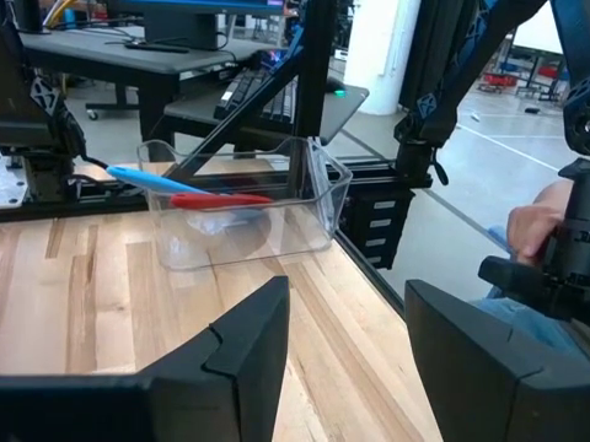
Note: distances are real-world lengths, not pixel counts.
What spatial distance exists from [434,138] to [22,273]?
64.3 centimetres

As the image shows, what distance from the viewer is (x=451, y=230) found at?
2371 millimetres

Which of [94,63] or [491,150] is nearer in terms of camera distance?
[94,63]

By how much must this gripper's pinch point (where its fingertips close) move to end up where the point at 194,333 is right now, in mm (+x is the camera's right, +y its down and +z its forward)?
(-113, 91, 285)

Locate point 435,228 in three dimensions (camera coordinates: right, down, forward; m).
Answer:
(0.851, 0.049, 2.367)

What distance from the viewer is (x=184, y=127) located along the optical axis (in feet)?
2.73

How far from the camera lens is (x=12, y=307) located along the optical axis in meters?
0.40

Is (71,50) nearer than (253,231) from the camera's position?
No

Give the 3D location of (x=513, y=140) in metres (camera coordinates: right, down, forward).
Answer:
(2.398, -0.883, 4.257)

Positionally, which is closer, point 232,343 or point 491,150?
point 232,343

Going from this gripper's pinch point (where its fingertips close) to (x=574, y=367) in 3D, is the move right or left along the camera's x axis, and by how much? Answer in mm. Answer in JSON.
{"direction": "right", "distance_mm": 28}

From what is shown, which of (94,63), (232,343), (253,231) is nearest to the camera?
(232,343)

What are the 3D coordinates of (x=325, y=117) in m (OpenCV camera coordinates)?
(0.069, -0.234, 0.898)

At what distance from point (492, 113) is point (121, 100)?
173.48 inches

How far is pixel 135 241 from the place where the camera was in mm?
520

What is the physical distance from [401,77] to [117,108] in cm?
260.1

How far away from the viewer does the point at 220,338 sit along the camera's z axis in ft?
0.23

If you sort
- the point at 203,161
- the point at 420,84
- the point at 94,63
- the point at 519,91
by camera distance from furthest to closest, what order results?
the point at 519,91 → the point at 420,84 → the point at 94,63 → the point at 203,161

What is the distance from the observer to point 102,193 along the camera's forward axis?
591 millimetres

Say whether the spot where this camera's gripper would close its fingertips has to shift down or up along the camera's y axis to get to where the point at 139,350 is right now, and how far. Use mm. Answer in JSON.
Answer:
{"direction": "down", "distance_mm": 99}

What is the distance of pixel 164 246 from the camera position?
1.499 feet

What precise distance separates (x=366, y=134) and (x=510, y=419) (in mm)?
3748

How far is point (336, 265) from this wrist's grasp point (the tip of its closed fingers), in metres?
0.41

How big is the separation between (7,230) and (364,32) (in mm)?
3747

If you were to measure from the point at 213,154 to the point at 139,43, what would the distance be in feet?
1.77

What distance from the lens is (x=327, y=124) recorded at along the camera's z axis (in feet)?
2.80

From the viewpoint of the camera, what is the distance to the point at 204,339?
0.07 meters
